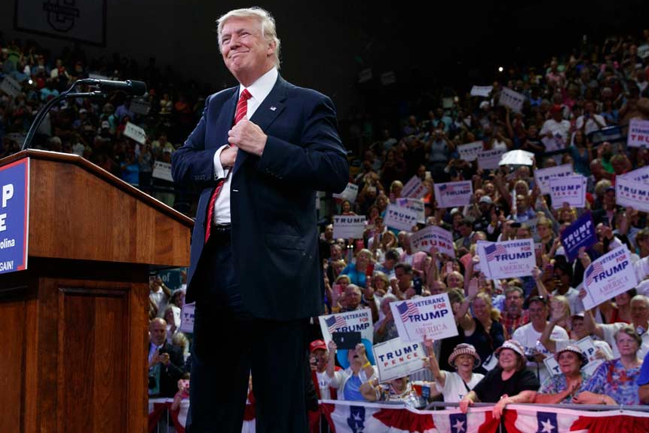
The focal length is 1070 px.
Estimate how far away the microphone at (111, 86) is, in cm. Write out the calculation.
Opposite edges: (76, 83), (146, 86)
Real size across the view ≈ 27.0 cm
Apparent size = √((146 - 76)² + (86 - 83)²) = 70 px
Distance from the camera = focal length · real size / apparent size = 1070 · 27.0 / 70 = 412.7 cm
